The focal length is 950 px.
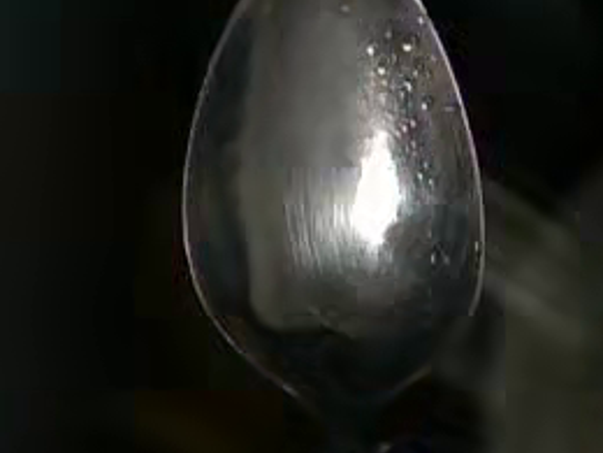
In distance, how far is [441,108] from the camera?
4.93 inches

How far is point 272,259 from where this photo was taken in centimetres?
11.4

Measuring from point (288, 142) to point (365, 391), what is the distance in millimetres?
31

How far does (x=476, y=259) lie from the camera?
124mm

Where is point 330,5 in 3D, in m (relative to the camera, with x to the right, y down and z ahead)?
(0.004, -0.027, 0.124)

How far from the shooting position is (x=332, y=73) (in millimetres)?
120

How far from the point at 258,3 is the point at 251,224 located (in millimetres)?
31

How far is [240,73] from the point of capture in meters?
0.12

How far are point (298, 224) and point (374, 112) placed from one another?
17mm

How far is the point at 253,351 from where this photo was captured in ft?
0.39

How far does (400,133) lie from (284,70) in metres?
0.02

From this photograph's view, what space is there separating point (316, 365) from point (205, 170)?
2.9cm

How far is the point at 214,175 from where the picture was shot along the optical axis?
0.12 m

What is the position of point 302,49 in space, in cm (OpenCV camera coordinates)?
(0.0, -2.1, 12.1)

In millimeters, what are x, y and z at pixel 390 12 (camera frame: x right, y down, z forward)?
(11, -27, 127)

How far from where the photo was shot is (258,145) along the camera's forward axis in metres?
0.12

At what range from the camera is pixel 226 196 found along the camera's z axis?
0.12m
